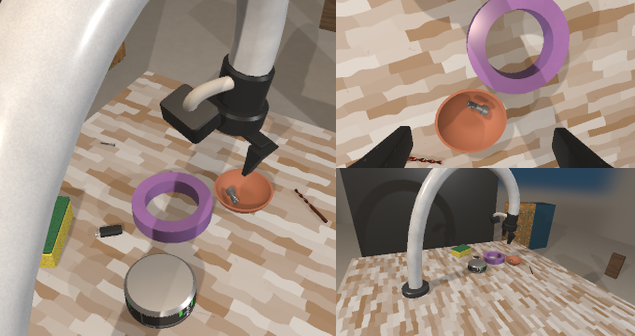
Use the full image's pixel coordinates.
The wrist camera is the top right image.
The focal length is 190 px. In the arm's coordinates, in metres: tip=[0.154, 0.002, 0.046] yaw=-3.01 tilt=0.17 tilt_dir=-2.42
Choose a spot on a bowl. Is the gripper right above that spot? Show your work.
Bowl: at (468, 122)
Where the gripper would land: (467, 70)
Error right in the picture ~ 0.000 m
Error up in the picture ~ -0.068 m
Picture right, in the arm's axes = (cos(yaw), sin(yaw)) = (cos(-3.01), sin(-3.01)) = (-0.991, -0.131)
Picture up, in the arm's axes = (-sin(yaw), cos(yaw)) = (0.131, -0.991)
Move = error right * picture right + error up * picture up = 0.000 * (-0.991, -0.131) + (-0.068) * (0.131, -0.991) = (-0.009, 0.067) m
Goal = tip + move = (0.154, 0.002) + (-0.009, 0.067) = (0.145, 0.069) m
Length of the move = sqrt((-0.009)**2 + 0.067**2) = 0.068 m
Lined up (within 0.02 m)? 0.068 >= 0.02, so no
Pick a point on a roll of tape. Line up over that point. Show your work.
Roll of tape: at (549, 50)
Where the gripper would land: (467, 70)
Error right in the picture ~ 0.093 m
Error up in the picture ~ 0.027 m
Picture right, in the arm's axes = (cos(yaw), sin(yaw)) = (cos(-3.01), sin(-3.01)) = (-0.991, -0.131)
Picture up, in the arm's axes = (-sin(yaw), cos(yaw)) = (0.131, -0.991)
Move = error right * picture right + error up * picture up = 0.093 * (-0.991, -0.131) + 0.027 * (0.131, -0.991) = (-0.089, -0.039) m
Goal = tip + move = (0.154, 0.002) + (-0.089, -0.039) = (0.065, -0.037) m
Length of the move = sqrt((-0.089)**2 + (-0.039)**2) = 0.097 m
Lined up before the move (within 0.02 m)? 0.097 >= 0.02, so no
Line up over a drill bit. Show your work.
Drill bit: at (424, 160)
Where the gripper would land: (467, 70)
Error right in the picture ~ -0.059 m
Error up in the picture ~ -0.120 m
Picture right, in the arm's axes = (cos(yaw), sin(yaw)) = (cos(-3.01), sin(-3.01)) = (-0.991, -0.131)
Picture up, in the arm's axes = (-sin(yaw), cos(yaw)) = (0.131, -0.991)
Move = error right * picture right + error up * picture up = -0.059 * (-0.991, -0.131) + (-0.120) * (0.131, -0.991) = (0.043, 0.127) m
Goal = tip + move = (0.154, 0.002) + (0.043, 0.127) = (0.197, 0.129) m
Length of the move = sqrt(0.043**2 + 0.127**2) = 0.134 m
Lined up before the move (within 0.02 m)? 0.134 >= 0.02, so no
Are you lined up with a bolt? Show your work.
Bolt: at (476, 106)
Where the gripper would land: (467, 70)
Error right in the picture ~ 0.010 m
Error up in the picture ~ -0.041 m
Picture right, in the arm's axes = (cos(yaw), sin(yaw)) = (cos(-3.01), sin(-3.01)) = (-0.991, -0.131)
Picture up, in the arm's axes = (-sin(yaw), cos(yaw)) = (0.131, -0.991)
Move = error right * picture right + error up * picture up = 0.010 * (-0.991, -0.131) + (-0.041) * (0.131, -0.991) = (-0.015, 0.039) m
Goal = tip + move = (0.154, 0.002) + (-0.015, 0.039) = (0.139, 0.041) m
Length of the move = sqrt((-0.015)**2 + 0.039**2) = 0.042 m
Lined up (within 0.02 m)? 0.042 >= 0.02, so no
